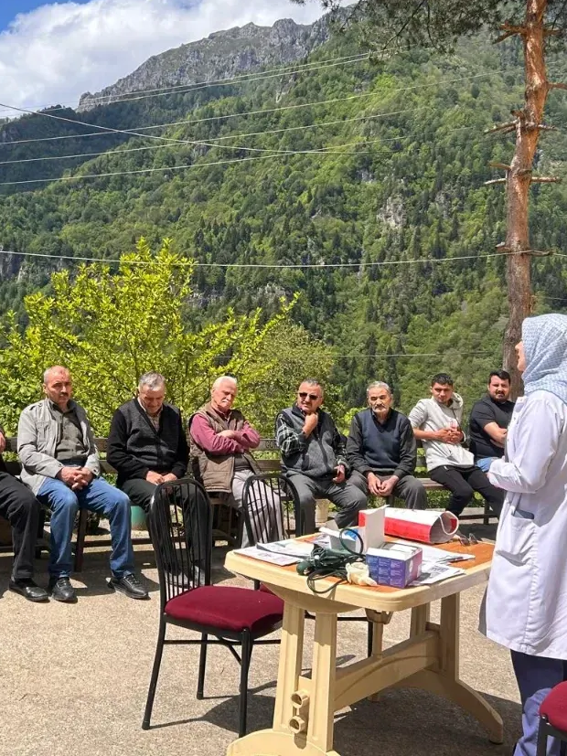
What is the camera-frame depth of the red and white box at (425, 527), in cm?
352.7
